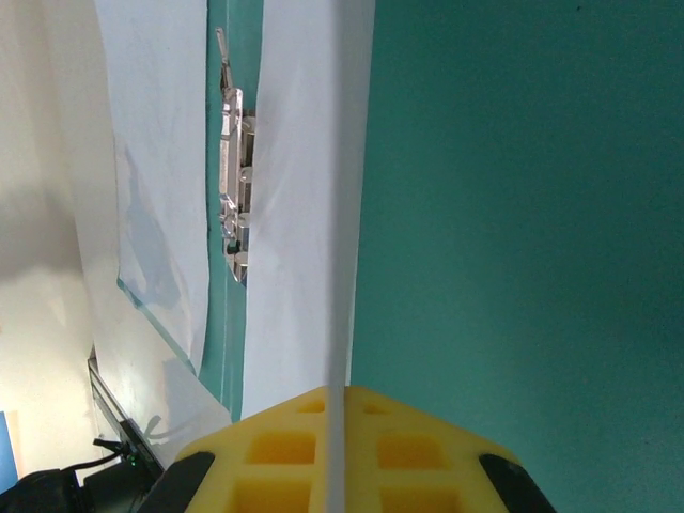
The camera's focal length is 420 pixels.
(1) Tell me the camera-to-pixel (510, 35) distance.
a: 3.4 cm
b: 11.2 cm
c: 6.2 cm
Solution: b
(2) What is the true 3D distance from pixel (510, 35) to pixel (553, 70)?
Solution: 1.6 cm
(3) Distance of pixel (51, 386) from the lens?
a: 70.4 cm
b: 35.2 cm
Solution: a
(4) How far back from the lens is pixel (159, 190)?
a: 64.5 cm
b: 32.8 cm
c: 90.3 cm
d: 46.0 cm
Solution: b
